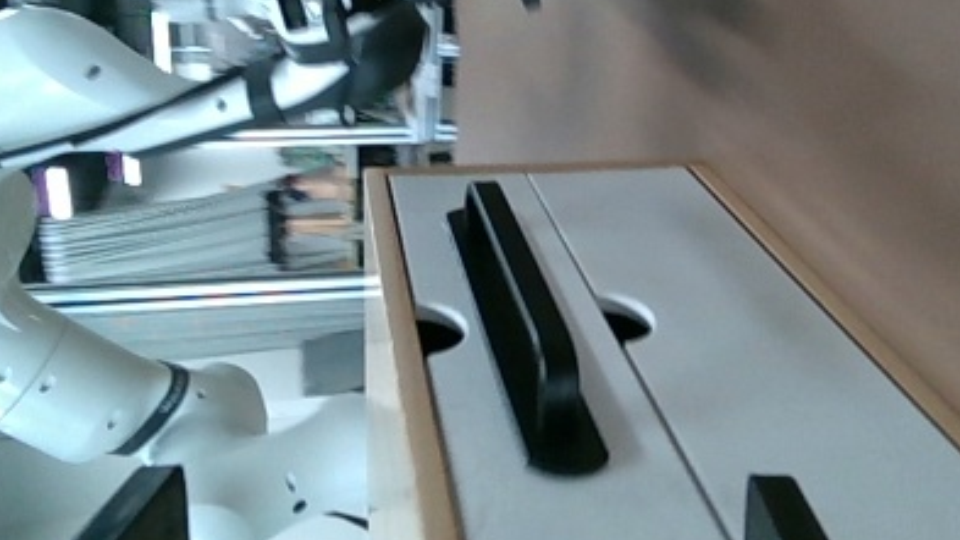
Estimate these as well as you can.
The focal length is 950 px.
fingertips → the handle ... 15.9 centimeters
